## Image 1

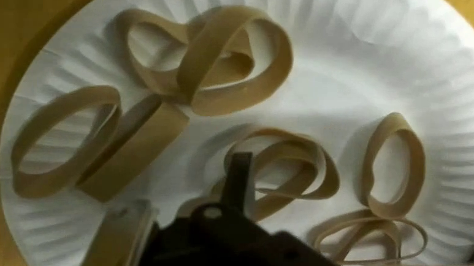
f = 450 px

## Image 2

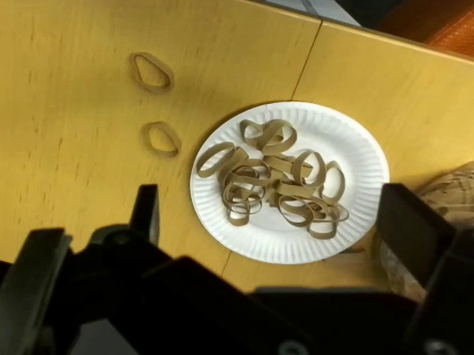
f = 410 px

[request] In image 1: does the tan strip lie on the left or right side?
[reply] right
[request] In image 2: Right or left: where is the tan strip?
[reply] left
